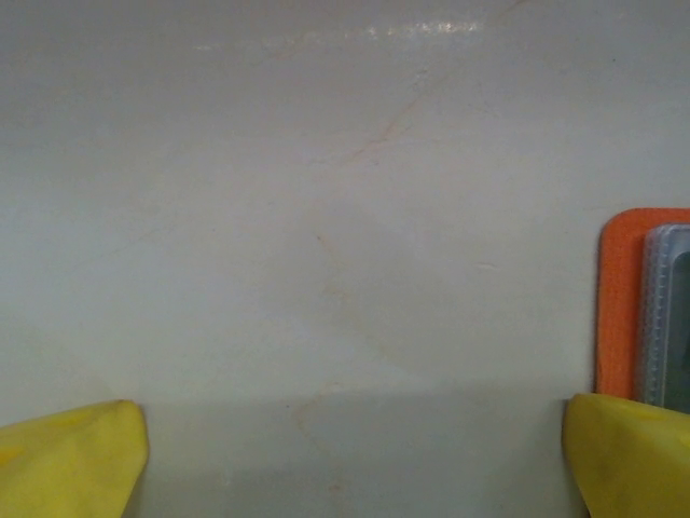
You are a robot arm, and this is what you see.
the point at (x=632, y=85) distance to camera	4 inches
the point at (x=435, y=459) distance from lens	4 inches
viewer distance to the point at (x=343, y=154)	4 inches
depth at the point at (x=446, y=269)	4 inches
